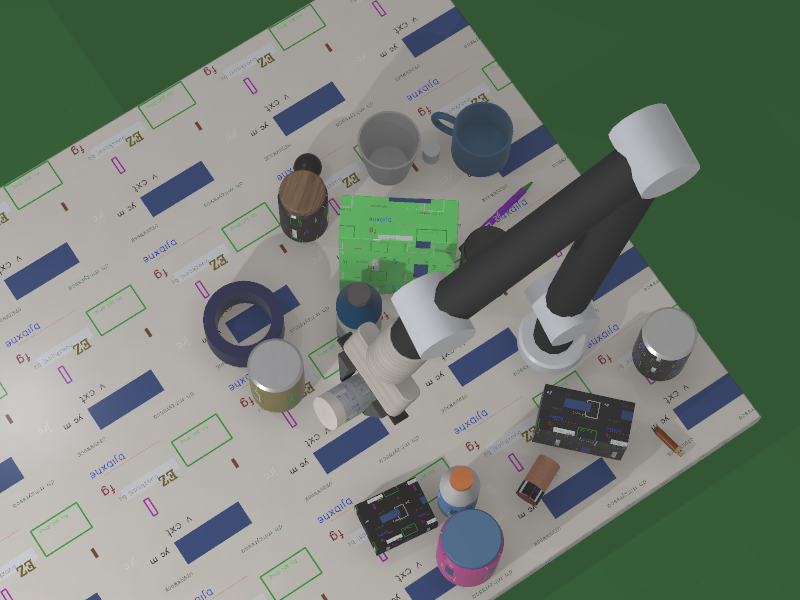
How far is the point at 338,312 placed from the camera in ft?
9.17

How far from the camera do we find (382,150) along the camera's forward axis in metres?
2.99

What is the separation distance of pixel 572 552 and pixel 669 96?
2.912ft

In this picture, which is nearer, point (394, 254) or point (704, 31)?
point (394, 254)

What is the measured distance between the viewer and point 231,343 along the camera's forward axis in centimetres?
289.8

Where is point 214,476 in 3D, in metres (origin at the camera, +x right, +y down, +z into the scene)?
(-0.249, 0.237, 2.840)

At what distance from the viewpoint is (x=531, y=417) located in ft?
9.43

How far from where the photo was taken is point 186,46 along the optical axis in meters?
3.97

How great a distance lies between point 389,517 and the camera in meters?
2.80

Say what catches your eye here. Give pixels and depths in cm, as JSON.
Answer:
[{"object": "plug", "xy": [668, 441], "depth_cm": 285.7}]

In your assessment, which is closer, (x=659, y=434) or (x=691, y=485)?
(x=659, y=434)

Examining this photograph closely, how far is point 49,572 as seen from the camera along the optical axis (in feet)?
9.17

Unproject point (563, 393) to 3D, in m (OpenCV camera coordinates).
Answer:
(0.217, 0.124, 2.807)

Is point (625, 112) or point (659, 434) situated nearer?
point (659, 434)

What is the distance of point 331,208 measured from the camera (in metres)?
2.96

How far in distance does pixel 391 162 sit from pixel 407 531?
53.3cm

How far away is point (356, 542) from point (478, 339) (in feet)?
1.08

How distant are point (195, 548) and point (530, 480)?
45.4 centimetres
